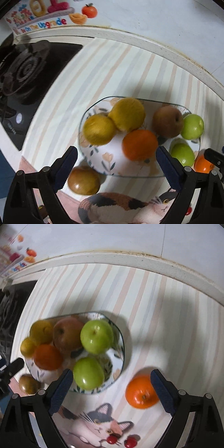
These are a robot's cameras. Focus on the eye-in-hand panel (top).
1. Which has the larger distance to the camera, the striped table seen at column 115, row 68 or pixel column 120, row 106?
the striped table seen at column 115, row 68
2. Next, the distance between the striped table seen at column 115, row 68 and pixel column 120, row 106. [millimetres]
148 mm
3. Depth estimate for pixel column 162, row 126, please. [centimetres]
17.0 cm
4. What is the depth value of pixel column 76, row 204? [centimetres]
17.8 cm
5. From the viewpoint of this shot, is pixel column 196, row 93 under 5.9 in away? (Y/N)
N
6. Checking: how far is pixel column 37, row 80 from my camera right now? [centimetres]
27.4 cm
